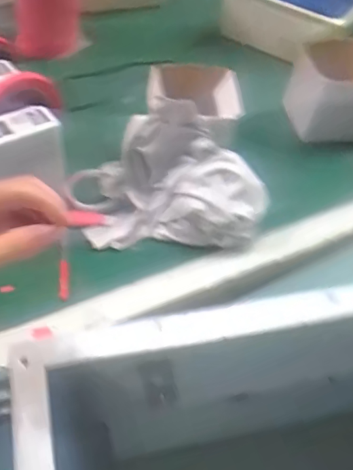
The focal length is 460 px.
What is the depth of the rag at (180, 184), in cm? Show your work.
Edges: (66, 193), (268, 193)
Real size ≈ 28.4 cm
Apparent size = 268 - 66 = 202 px
Distance from the camera = focal length × real size / apparent size = 460 × 28.4 / 202 = 64.7 cm
